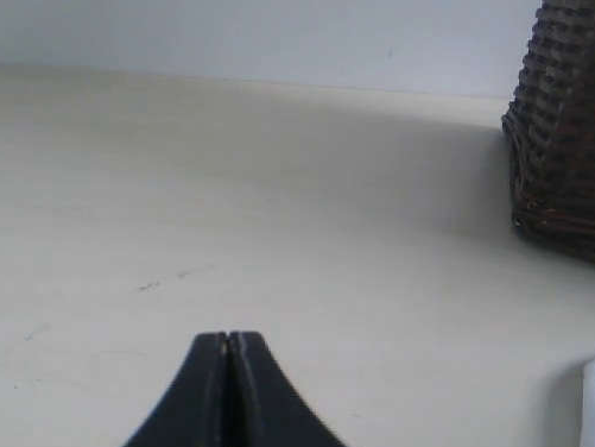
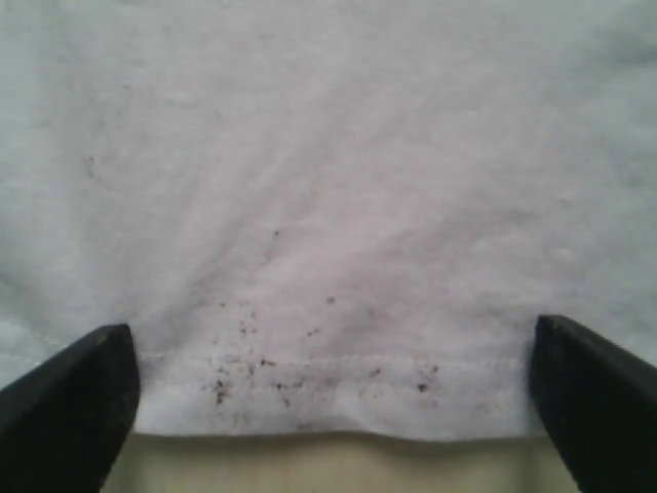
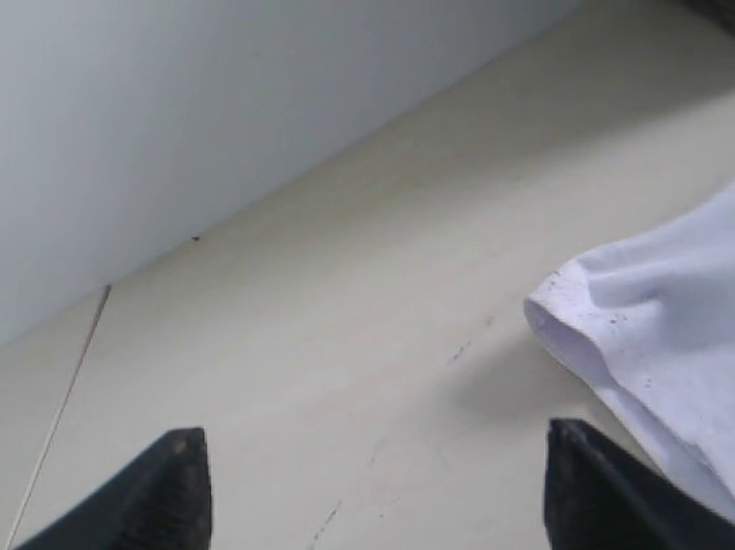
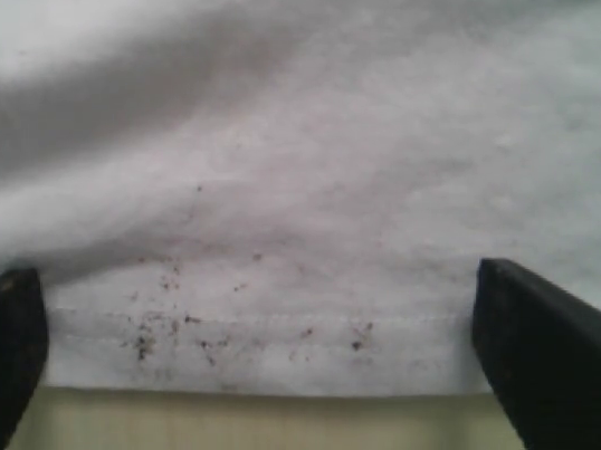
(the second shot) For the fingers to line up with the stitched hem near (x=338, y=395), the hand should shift 1 millimeter right.
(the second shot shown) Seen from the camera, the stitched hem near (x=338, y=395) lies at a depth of 120 millimeters.
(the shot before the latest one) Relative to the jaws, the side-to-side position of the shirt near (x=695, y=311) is 151 millimeters right.
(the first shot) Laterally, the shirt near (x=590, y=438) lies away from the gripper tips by 186 millimeters right.
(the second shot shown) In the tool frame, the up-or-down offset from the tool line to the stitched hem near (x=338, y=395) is 8 millimeters down.
